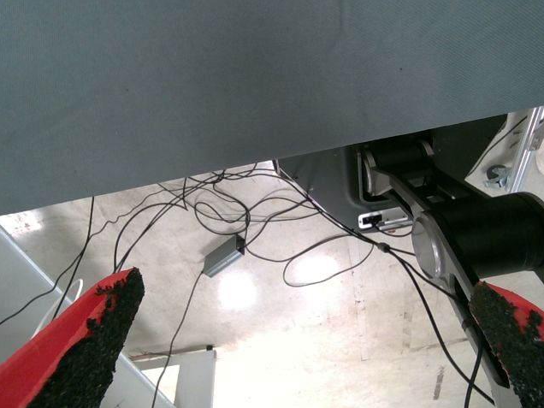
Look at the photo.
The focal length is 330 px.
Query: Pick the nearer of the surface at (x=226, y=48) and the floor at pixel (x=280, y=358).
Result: surface at (x=226, y=48)
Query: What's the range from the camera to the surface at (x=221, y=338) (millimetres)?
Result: 1767
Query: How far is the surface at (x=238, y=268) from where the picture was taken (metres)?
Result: 1.461
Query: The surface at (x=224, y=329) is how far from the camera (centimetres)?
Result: 172.6
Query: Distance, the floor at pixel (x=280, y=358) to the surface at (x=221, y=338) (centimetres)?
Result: 40.5
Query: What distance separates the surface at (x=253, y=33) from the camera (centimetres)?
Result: 17.5
